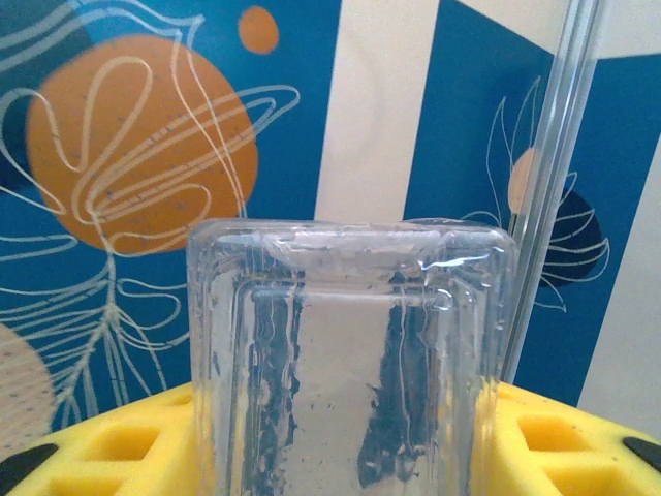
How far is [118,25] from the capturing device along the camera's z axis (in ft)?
0.888

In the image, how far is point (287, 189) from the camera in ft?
1.236

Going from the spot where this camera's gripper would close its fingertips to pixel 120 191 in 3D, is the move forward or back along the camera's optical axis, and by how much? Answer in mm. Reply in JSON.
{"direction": "forward", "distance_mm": 202}

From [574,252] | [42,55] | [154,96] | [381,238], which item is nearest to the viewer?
[381,238]

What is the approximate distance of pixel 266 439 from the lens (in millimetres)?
69

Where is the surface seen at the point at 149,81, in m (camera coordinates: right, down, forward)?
(-0.131, -0.119, 0.289)

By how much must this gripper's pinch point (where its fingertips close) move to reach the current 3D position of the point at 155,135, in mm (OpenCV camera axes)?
(-132, -118, 207)

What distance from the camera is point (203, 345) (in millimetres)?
69

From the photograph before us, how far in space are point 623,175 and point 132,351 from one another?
62.3 centimetres

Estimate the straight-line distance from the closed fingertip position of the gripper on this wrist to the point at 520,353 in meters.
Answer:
0.660

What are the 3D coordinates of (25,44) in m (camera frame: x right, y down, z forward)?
(-0.187, -0.124, 0.246)

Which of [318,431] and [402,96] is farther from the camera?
[402,96]

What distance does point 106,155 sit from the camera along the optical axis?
0.936 feet

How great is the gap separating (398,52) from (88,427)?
42.8cm

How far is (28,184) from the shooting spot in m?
0.263

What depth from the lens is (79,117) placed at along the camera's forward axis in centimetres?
27.0

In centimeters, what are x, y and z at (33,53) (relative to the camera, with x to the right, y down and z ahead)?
(-18.4, -12.0, 24.9)

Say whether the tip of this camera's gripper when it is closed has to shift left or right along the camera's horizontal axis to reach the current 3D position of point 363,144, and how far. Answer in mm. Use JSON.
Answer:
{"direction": "right", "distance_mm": 31}

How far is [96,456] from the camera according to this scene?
63 mm

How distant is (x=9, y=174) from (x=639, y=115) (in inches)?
26.74

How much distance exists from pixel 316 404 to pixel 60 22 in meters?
0.301

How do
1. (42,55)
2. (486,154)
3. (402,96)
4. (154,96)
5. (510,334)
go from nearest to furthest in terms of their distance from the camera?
(42,55) → (154,96) → (402,96) → (486,154) → (510,334)

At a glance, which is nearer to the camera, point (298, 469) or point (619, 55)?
point (298, 469)

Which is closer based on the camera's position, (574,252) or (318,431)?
(318,431)

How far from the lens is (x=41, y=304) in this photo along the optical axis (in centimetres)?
28.4

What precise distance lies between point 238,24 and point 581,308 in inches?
22.78

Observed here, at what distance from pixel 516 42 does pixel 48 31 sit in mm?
514
